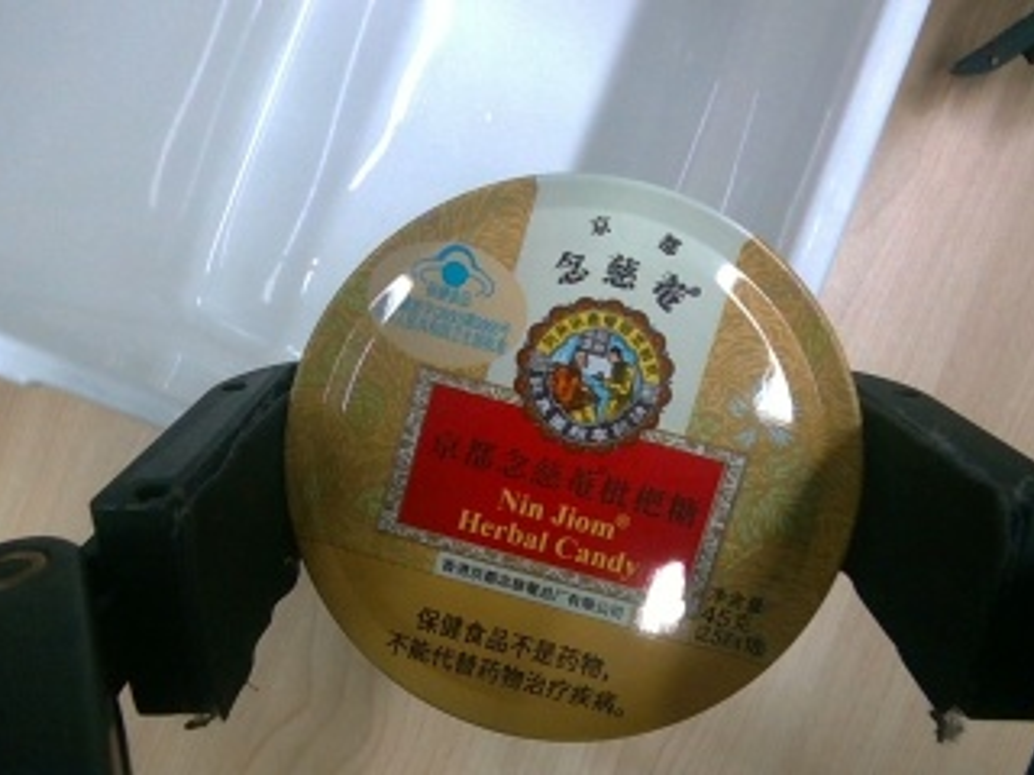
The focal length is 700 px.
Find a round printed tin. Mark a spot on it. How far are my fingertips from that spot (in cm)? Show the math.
Where the fingertips would meet: pixel (554, 434), depth ≈ 11.4 cm
Round printed tin: pixel (573, 460), depth ≈ 8.3 cm
Ahead = object depth − fingertip depth = 8.3 − 11.4 = -3.1 cm
Right of the fingertips ≈ 0.0 cm
Down from the fingertips ≈ 0.1 cm
Total distance = √(ahead² + right² + down²) = √((-3.1)² + 0.0² + 0.1²) = 3.1 cm
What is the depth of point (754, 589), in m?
0.08
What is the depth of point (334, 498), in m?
0.09
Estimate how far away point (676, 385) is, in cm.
8.2
